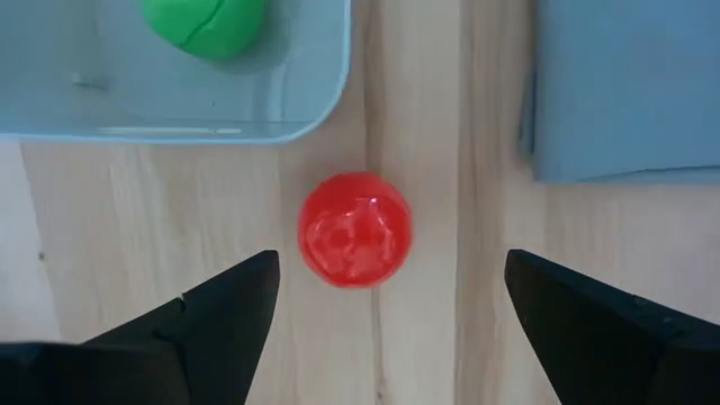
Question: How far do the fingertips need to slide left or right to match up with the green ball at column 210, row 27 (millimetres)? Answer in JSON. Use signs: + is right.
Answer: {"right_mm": -70}

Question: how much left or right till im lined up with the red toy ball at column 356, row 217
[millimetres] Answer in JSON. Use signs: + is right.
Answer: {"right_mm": -13}

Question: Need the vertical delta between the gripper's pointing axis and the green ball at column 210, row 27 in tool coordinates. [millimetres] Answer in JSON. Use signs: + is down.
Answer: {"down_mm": -73}

